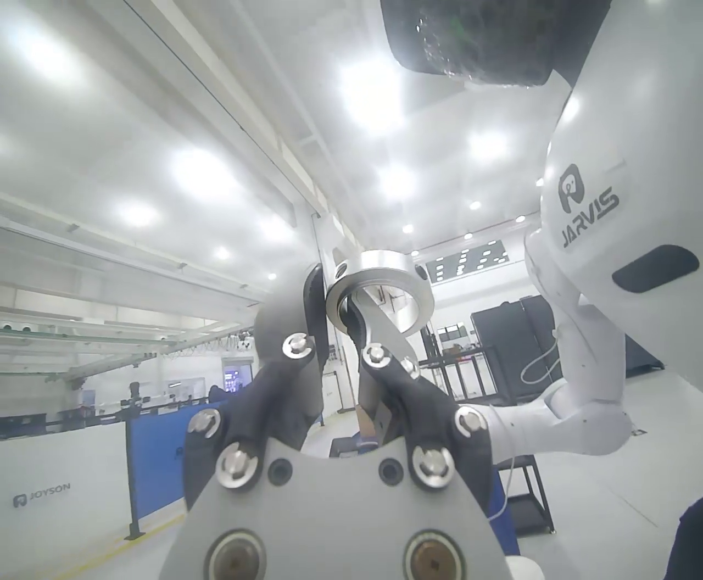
Relative to the camera, pixel (x=279, y=408) sits at a depth of 0.08 m.
Pixel (x=146, y=49) is at a depth of 2.29 m.
The Euclidean distance from pixel (x=385, y=152) to pixel (x=168, y=216) measures 3.40 m.
The camera sees pixel (x=479, y=151) at a depth of 4.20 m.
Measured from the camera, pixel (x=385, y=152) is 4.03 m away.
The actual distance between pixel (x=279, y=408) and pixel (x=328, y=141) is close to 4.30 m.
